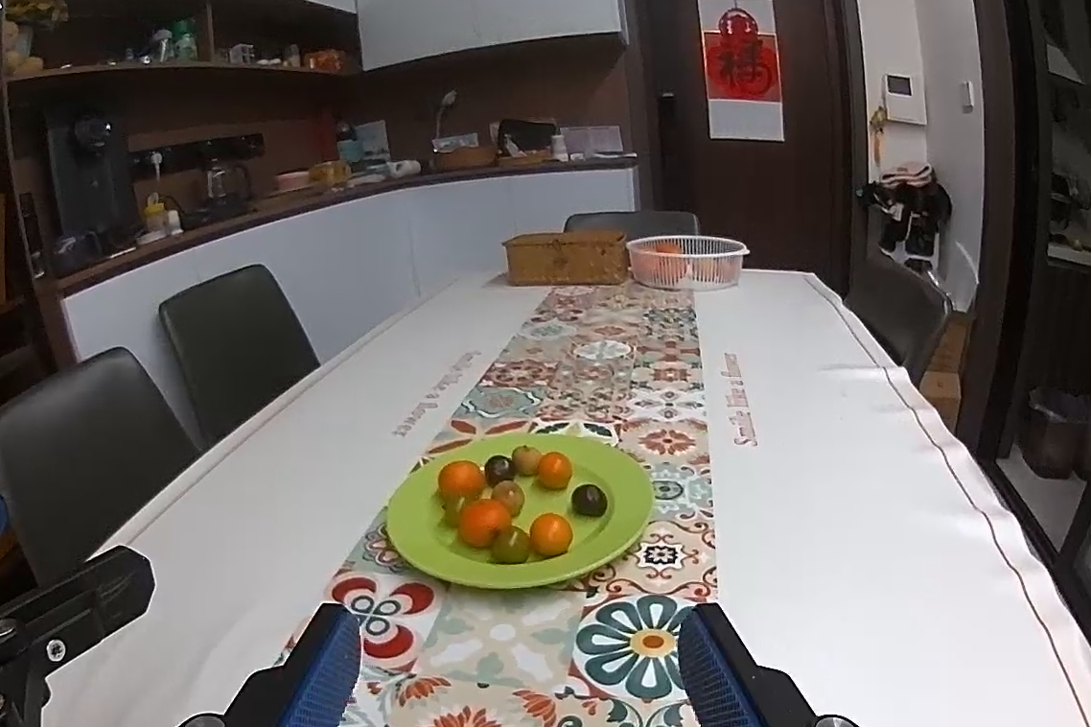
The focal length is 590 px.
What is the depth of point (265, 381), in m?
1.269
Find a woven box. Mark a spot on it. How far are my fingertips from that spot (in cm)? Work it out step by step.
Where the fingertips would meet: pixel (525, 616), depth ≈ 12.9 cm
Woven box: pixel (583, 258), depth ≈ 119.6 cm
Forward = object depth - fingertip depth = 119.6 - 12.9 = 106.7 cm
Right of the fingertips ≈ 13.2 cm
Down from the fingertips ≈ -44.6 cm
Distance = √(forward² + right² + down²) = √(106.7² + 13.2² + (-44.6)²) = 116.4 cm
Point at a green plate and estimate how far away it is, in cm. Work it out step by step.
Pixel: (417, 530)
Edges: (387, 531), (652, 490)
Size in pixels = √((652 - 387)² + (531 - 490)²) = 268 px
Real size ≈ 21.6 cm
Distance from the camera = focal length · real size / size in pixels = 590 · 21.6 / 268 = 47.6 cm
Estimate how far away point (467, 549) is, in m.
0.454
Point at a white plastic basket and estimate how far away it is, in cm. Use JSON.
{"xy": [673, 262], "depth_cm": 110.9}
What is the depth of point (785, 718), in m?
0.079
